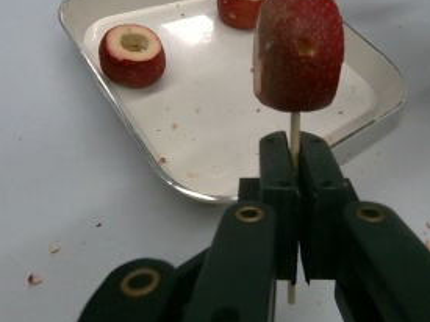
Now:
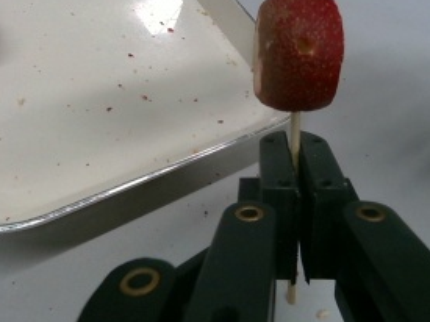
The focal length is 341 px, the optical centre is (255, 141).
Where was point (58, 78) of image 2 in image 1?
[215, 90]
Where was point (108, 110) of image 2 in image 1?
[258, 111]
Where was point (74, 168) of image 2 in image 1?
[249, 156]
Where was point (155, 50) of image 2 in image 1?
hidden
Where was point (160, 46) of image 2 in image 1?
hidden
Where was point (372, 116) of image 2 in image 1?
out of view
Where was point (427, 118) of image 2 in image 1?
out of view
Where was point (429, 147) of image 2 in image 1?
out of view
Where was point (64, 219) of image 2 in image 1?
hidden
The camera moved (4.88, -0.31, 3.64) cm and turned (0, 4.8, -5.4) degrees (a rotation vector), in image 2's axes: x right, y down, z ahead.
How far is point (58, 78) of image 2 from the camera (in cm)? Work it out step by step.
Match in image 1: (215, 90)
Lens distortion: small
Corrected for the turn = (215, 90) rotated by (0, -4.8, 5.4) degrees = (191, 84)
Parallax in x = 191 - 58 = 133 px
Pixels from centre = 191 - 255 = -64 px
Depth = (focal length · move right - pixels from centre · move ahead) / parallax = (341 · 4.88 - (-64) · 3.64) / 133 = (1664.08 - (-232.96)) / 133 = 1897.04 / 133 = 14.3 cm
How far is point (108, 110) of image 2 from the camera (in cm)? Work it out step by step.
Match in image 1: (258, 111)
Lens distortion: small
Corrected for the turn = (258, 111) rotated by (0, -4.8, 5.4) degrees = (232, 110)
Parallax in x = 232 - 108 = 124 px
Pixels from centre = 232 - 255 = -23 px
Depth = (focal length · move right - pixels from centre · move ahead) / parallax = (341 · 4.88 - (-23) · 3.64) / 124 = (1664.08 - (-83.72)) / 124 = 1747.8 / 124 = 14.1 cm
